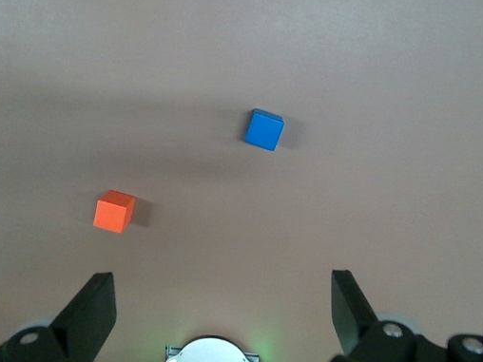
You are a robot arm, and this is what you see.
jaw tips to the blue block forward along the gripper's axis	41 centimeters
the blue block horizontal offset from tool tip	right: 4 centimeters
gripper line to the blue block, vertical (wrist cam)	up: 3 centimeters
